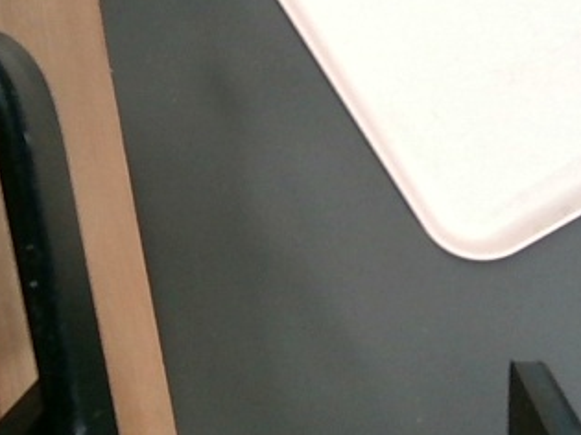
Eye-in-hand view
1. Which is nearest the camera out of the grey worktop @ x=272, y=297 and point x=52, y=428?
point x=52, y=428
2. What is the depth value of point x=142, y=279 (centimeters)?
24.4 cm
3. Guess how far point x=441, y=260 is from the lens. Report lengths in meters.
0.397 m
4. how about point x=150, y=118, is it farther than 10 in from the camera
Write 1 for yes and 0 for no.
1
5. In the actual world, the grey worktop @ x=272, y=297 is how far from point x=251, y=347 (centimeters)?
3.4 cm
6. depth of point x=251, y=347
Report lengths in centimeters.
43.4 cm
